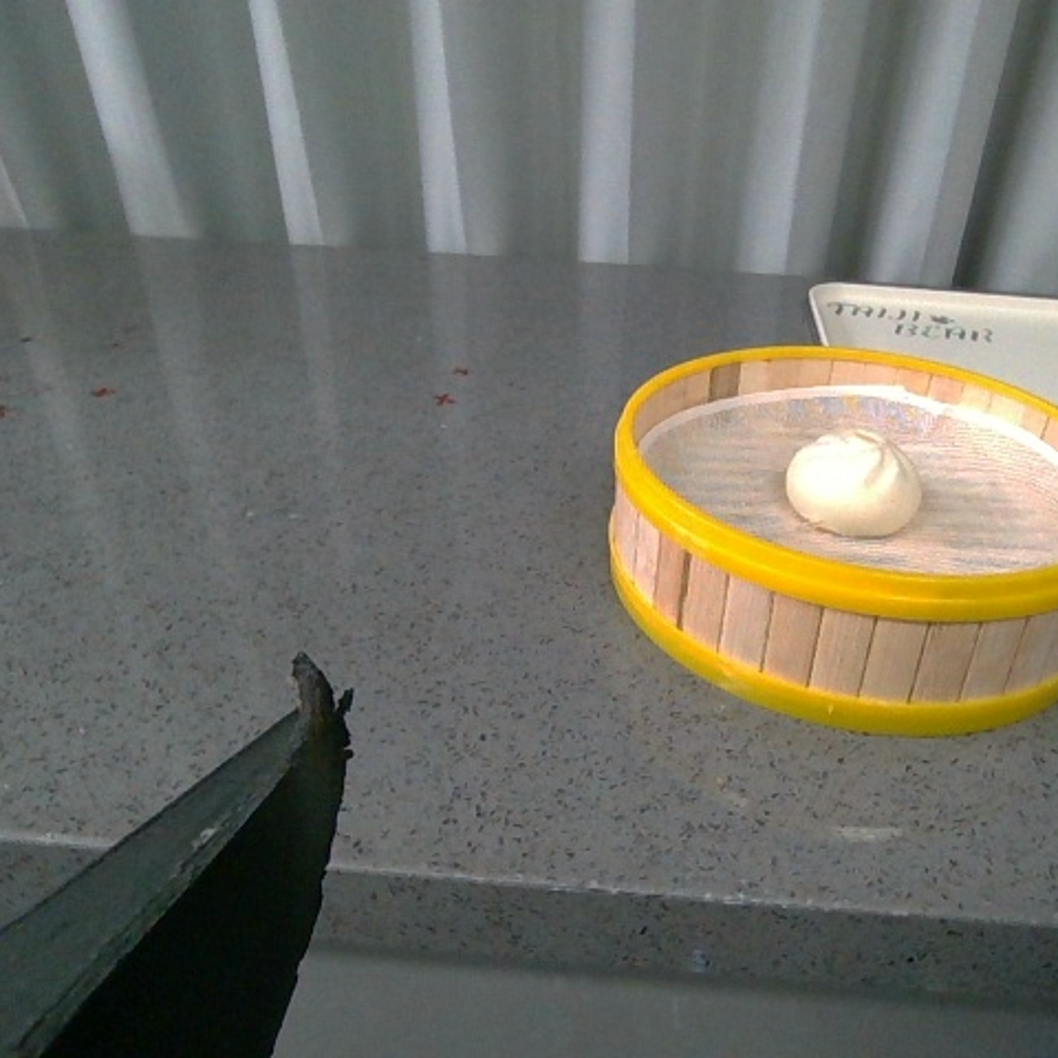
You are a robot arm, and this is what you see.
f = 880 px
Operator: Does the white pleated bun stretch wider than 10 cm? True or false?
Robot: False
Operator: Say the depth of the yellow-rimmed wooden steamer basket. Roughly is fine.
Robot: 29 cm
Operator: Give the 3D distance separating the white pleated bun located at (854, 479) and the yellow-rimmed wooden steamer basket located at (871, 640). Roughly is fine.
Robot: 9 cm
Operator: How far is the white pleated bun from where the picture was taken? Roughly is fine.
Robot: 36 cm
